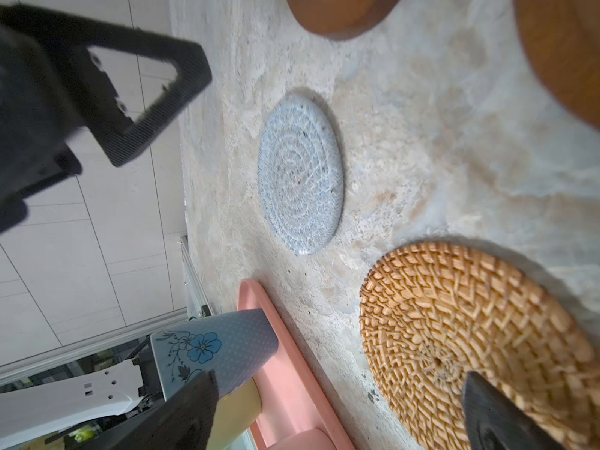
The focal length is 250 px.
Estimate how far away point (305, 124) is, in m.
0.161
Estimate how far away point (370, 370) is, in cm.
16.6
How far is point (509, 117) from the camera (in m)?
0.084
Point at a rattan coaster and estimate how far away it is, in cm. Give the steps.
Location: (454, 313)
Opposite edges: (363, 345), (591, 346)
Size in the image = √((591 - 363)² + (346 - 345)²) = 228 px
Physical size ≈ 10.2 cm
Distance = focal length × physical size / size in the image = 250 × 10.2 / 228 = 11.2 cm
